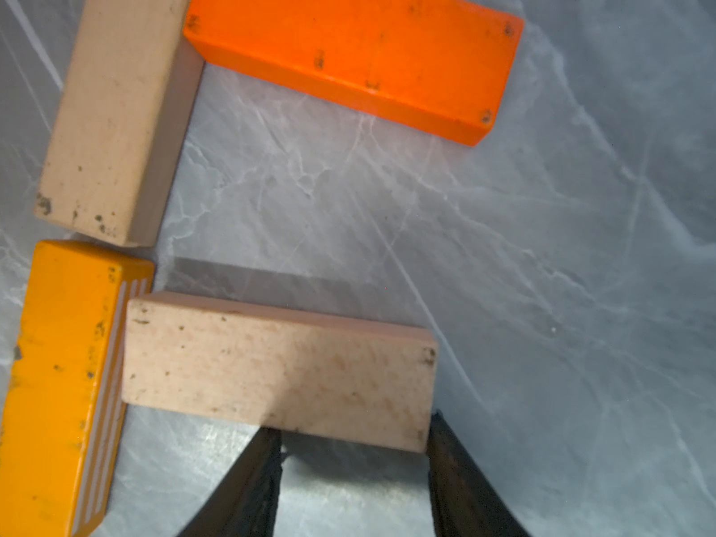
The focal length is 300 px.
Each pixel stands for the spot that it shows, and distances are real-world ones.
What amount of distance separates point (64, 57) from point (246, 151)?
0.069 meters

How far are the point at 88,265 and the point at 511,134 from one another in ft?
0.429

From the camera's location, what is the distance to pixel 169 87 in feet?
0.275

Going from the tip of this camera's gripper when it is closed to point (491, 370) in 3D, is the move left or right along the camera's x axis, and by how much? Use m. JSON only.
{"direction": "right", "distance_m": 0.043}

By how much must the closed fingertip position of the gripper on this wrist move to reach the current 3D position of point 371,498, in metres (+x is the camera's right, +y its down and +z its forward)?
(0.005, 0.022, 0.004)

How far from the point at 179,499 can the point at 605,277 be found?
15.6 cm

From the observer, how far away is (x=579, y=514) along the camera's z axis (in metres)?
0.098

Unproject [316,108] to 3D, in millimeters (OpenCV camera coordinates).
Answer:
(-13, -48, 95)

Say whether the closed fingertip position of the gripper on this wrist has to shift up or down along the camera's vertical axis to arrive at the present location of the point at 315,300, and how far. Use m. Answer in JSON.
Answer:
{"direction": "up", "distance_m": 0.039}

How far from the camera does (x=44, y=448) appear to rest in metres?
0.090

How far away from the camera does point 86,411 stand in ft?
0.291

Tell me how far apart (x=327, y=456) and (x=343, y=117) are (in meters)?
0.103

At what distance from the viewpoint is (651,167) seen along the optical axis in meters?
0.092

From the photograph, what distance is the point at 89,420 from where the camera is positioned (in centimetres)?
8.9

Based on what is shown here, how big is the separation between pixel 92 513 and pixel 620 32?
0.716 feet

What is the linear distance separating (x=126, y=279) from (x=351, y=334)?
0.068 meters

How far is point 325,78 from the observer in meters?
0.081

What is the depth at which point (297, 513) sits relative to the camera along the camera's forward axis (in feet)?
0.333

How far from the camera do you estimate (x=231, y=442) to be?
10.2 centimetres

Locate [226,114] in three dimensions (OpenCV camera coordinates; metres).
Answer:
(-0.043, -0.047, 0.096)

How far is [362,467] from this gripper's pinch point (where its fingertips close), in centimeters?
1.3

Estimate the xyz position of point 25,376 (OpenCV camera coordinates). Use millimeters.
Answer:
(-99, 30, 89)
